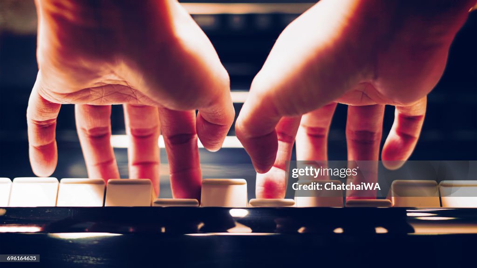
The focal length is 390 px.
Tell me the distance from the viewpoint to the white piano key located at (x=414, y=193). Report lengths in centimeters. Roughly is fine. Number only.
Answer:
19
